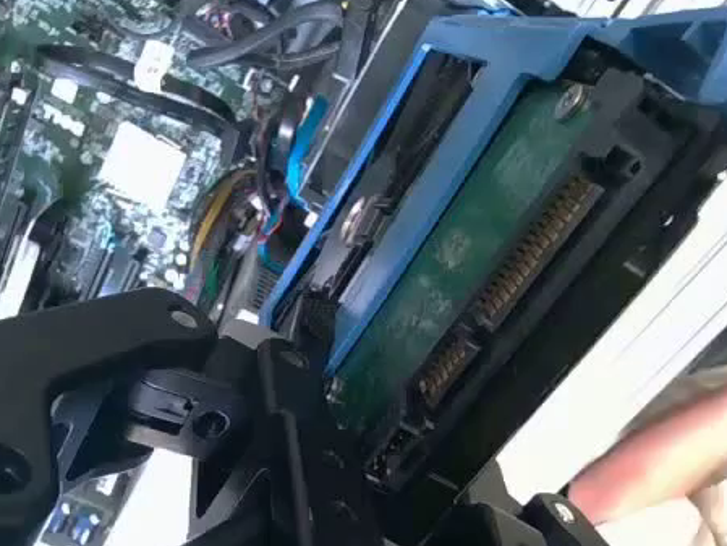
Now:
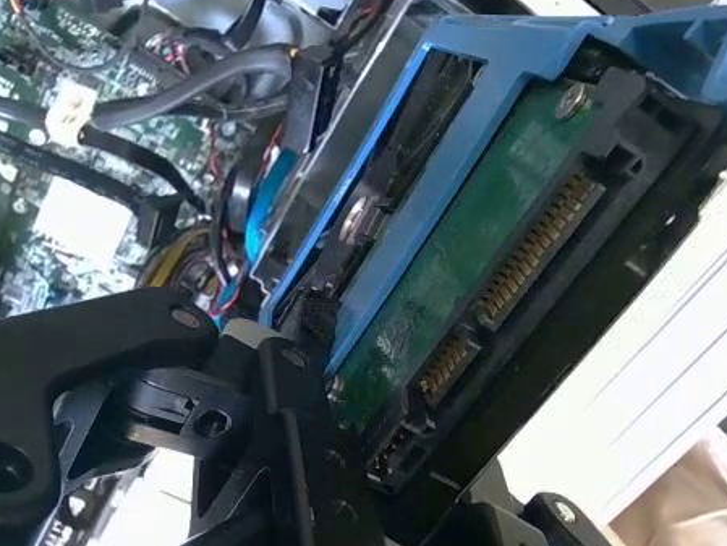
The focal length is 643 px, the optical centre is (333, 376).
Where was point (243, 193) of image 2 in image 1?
[287, 133]
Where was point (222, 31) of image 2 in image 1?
[263, 0]
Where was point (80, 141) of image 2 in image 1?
[161, 89]
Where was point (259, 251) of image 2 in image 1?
[300, 183]
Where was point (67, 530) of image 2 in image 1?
hidden
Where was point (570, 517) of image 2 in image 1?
on the gripper
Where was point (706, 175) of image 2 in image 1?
on the gripper
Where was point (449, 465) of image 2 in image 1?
on the gripper
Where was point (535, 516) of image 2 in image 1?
on the gripper
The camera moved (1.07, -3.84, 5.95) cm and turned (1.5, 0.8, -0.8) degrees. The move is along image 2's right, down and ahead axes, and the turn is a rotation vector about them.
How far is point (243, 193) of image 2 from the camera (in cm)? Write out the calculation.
Same point in image 1: (287, 133)
Lens distortion: small
With the camera's turn undone = (287, 133) rotated by (-1.5, -0.8, 0.8) degrees = (282, 151)
Parallax in y = 151 - 193 = -42 px
Pixels from centre = 151 - 376 = -225 px
Depth = (focal length * move down - pixels from centre * move ahead) / parallax = (643 * (-3.84) - (-225) * 5.95) / (-42) = (-2469.12 - (-1338.75)) / (-42) = -1130.37 / (-42) = 26.9 cm
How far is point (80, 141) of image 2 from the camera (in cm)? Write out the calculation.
Same point in image 1: (161, 89)
Lens distortion: small
With the camera's turn undone = (161, 89) rotated by (-1.5, -0.8, 0.8) degrees = (157, 106)
Parallax in x = 157 - 80 = 77 px
Pixels from centre = 157 - 333 = -176 px
Depth = (focal length * move right - pixels from centre * move ahead) / parallax = (643 * 1.07 - (-176) * 5.95) / 77 = (688.01 - (-1047.2)) / 77 = 1735.21 / 77 = 22.5 cm
